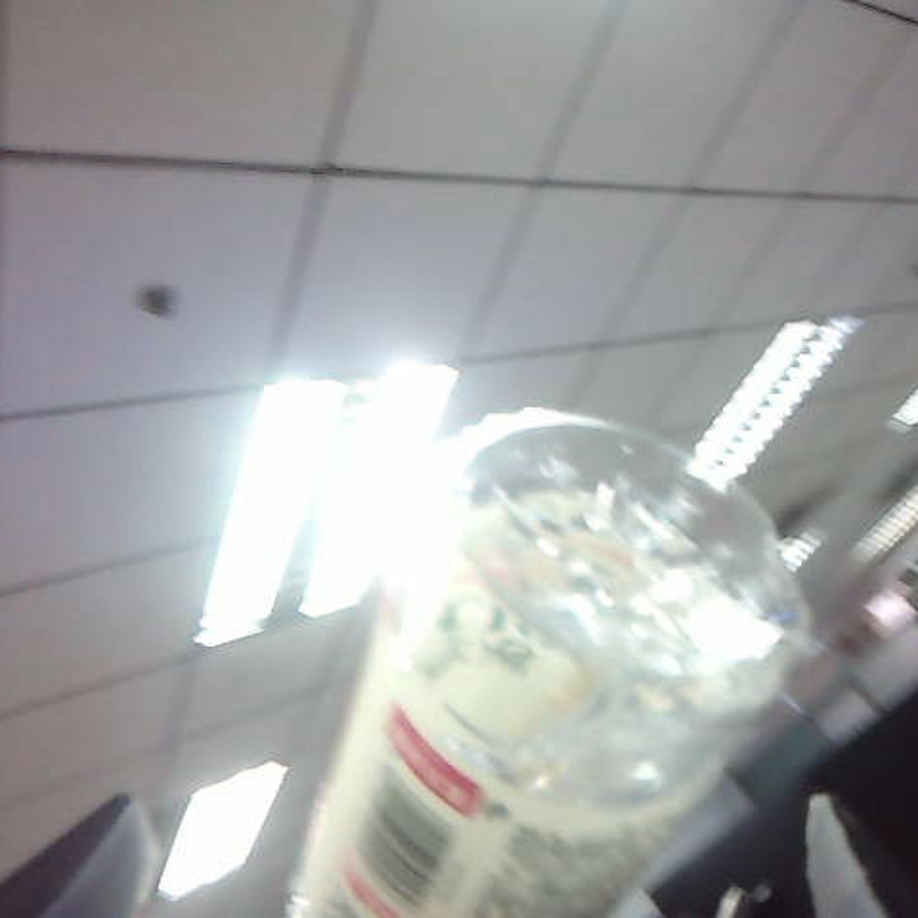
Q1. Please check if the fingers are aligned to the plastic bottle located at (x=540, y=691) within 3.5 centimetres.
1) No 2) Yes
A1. 2) Yes

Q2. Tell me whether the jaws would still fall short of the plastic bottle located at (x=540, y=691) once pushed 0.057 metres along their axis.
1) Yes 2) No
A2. 2) No

